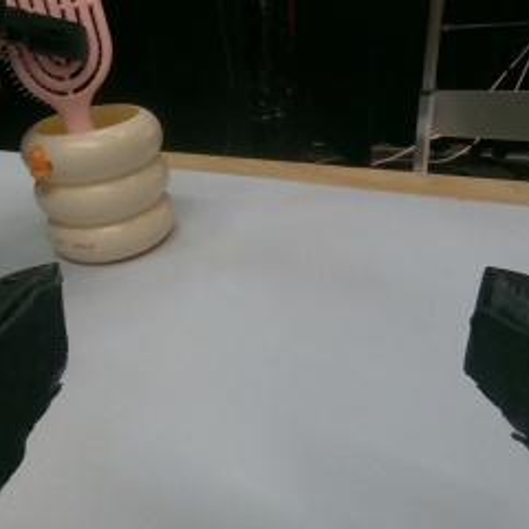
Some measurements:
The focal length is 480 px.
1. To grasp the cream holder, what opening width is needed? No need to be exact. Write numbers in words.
four inches
